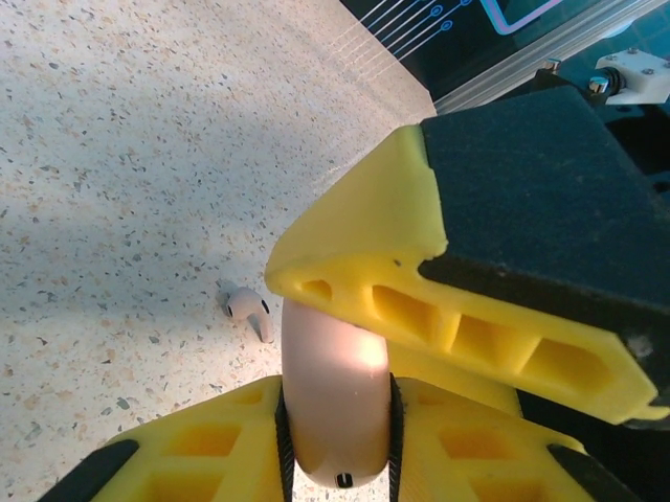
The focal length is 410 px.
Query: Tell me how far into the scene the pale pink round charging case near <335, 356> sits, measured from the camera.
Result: Around 72 mm.
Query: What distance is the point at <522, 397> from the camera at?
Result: Around 109 mm.
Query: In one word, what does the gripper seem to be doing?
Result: Grasping
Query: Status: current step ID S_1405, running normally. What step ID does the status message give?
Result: The step ID is S_1405.
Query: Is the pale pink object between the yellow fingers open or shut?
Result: It looks shut.
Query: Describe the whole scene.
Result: A gripper with yellow and black fingers is holding a smooth, rounded, pale pink object over a speckled, light-coloured surface. A single white earbud lies on the surface nearby. A dark panel with thin light lines and some metal hardware are visible towards the top right.
